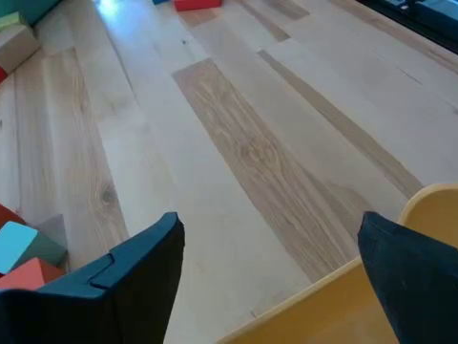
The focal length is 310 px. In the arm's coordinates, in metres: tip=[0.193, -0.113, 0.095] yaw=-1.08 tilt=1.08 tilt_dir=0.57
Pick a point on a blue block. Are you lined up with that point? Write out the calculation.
Blue block: at (20, 244)
Spot straight below the gripper: (283, 311)
Offset right in the image ~ -0.160 m
Offset up in the image ~ 0.036 m
Image right, in the arm's axes = (cos(yaw), sin(yaw)) = (cos(-1.08), sin(-1.08)) = (0.471, -0.882)
Image up, in the arm's axes = (-sin(yaw), cos(yaw)) = (0.882, 0.471)
Move = offset right * image right + offset up * image up = -0.160 * (0.471, -0.882) + 0.036 * (0.882, 0.471) = (-0.044, 0.158) m
Goal = tip + move = (0.193, -0.113) + (-0.044, 0.158) = (0.149, 0.045) m
Distance to move = sqrt((-0.044)**2 + 0.158**2) = 0.164 m
Lined up (within 0.02 m)? 0.164 >= 0.02, so no
